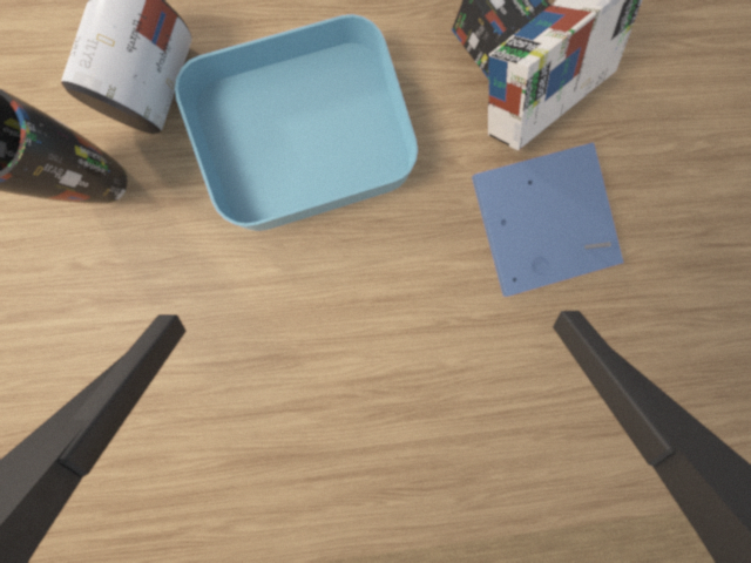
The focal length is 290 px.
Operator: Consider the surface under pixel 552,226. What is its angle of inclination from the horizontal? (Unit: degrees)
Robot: 0
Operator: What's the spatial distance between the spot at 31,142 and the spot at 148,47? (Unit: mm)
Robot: 129
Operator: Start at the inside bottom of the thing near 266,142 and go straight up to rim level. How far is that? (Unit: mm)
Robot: 33
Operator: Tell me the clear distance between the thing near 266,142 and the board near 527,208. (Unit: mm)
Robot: 73
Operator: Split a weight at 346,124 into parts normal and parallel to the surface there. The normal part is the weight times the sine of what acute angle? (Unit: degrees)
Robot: 90
